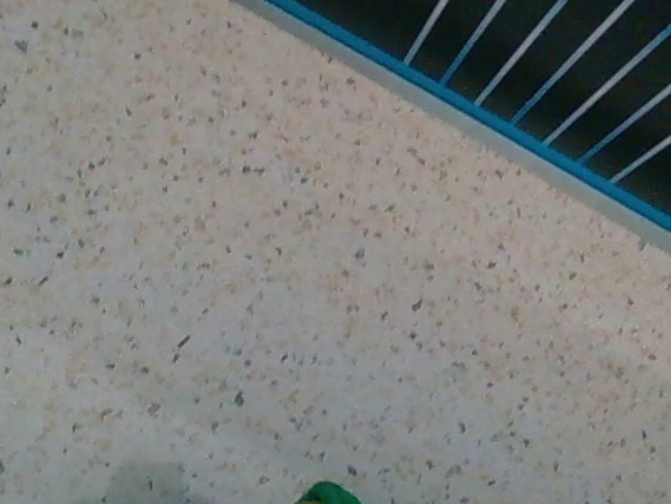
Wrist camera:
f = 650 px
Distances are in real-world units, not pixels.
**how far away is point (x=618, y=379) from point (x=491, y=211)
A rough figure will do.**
8 cm

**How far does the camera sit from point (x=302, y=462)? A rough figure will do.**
21 cm

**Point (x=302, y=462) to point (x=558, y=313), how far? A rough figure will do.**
12 cm

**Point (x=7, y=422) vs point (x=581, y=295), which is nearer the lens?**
point (x=7, y=422)

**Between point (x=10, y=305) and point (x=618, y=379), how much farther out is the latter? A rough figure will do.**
5 cm

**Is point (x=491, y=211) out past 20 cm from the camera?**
yes

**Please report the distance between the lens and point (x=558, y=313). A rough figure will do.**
26 cm

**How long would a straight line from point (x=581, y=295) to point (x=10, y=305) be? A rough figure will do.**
21 cm

